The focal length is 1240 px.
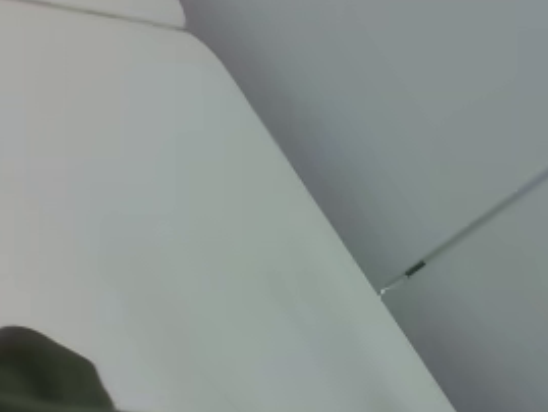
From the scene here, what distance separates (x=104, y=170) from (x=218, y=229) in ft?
0.264

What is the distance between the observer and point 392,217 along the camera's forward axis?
0.773m

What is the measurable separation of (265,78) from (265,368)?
26.7 cm

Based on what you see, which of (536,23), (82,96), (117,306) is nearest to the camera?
(117,306)

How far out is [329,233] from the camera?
743 mm

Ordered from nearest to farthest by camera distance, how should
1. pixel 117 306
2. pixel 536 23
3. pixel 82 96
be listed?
pixel 117 306
pixel 82 96
pixel 536 23

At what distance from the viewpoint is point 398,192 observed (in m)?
0.769

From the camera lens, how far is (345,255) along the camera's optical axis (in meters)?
0.742

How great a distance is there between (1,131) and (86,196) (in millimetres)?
45

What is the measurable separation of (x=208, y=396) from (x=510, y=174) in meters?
0.298

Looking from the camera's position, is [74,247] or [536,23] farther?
[536,23]

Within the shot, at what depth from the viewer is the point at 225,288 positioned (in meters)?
0.591

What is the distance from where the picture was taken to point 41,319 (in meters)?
0.461

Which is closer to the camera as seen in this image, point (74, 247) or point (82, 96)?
point (74, 247)

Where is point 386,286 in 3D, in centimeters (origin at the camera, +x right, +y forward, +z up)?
(7.0, 77.6, -5.1)

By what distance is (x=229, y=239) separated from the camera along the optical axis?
62.9 centimetres

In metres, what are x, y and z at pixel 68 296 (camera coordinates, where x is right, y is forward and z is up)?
(-0.079, 0.484, -0.035)

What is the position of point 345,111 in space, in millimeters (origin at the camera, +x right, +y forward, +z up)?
(44, 776, 59)

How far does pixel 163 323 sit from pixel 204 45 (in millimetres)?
281

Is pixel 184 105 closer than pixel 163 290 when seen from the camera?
No

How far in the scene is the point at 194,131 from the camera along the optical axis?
2.217 ft

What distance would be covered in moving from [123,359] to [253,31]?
35.3 cm

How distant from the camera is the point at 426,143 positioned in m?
0.760
